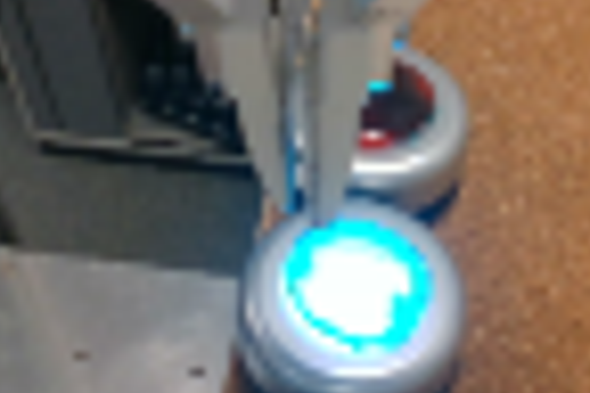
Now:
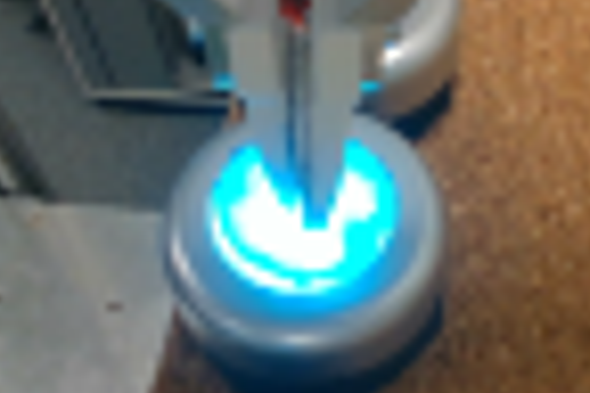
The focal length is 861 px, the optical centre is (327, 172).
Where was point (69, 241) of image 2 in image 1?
[38, 290]
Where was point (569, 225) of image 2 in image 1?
[553, 305]
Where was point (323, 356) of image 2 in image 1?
out of view
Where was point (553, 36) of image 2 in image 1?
[537, 146]
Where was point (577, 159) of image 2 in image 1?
[559, 251]
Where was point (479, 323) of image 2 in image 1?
[482, 384]
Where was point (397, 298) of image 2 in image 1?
[430, 361]
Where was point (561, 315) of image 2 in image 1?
[548, 379]
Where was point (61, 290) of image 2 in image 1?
[28, 338]
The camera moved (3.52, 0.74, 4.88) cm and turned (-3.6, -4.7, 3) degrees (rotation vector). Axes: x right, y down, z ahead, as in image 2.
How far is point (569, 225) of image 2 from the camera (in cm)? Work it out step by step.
Match in image 1: (553, 305)
Lens distortion: small
With the camera's turn undone = (553, 305) rotated by (3.6, 4.7, -3) degrees = (634, 239)
Shift in x = 634 − 569 = 65 px
Pixels from centre = 634 − 327 = 307 px
Depth = (focal length × move right − pixels from centre × move ahead) / shift = (861 × 3.52 − 307 × 4.88) / 65 = (3030.72 − 1498.16) / 65 = 1532.56 / 65 = 23.6 cm
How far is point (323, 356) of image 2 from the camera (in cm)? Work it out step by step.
Match in image 1: out of view, so can't triangulate
Estimated depth ≈ 18.8 cm
